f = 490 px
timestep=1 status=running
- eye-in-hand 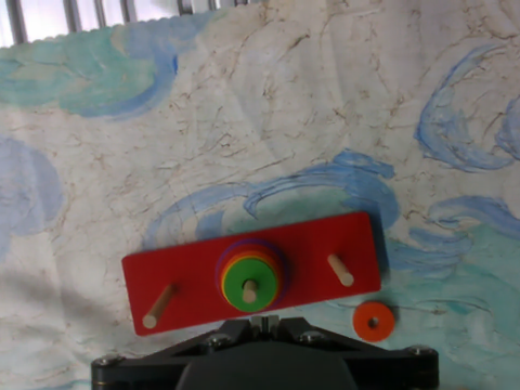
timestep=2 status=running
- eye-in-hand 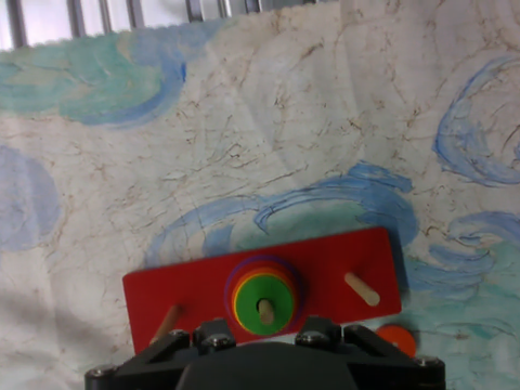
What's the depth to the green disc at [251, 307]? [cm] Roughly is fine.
~29 cm.

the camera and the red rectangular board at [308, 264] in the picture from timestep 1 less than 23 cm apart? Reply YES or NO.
NO.

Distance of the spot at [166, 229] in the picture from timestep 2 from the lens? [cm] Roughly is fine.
~33 cm.

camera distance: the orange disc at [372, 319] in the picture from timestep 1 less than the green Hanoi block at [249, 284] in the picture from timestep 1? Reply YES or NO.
NO.

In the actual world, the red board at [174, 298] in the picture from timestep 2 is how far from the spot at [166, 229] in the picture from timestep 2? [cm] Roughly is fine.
~5 cm.

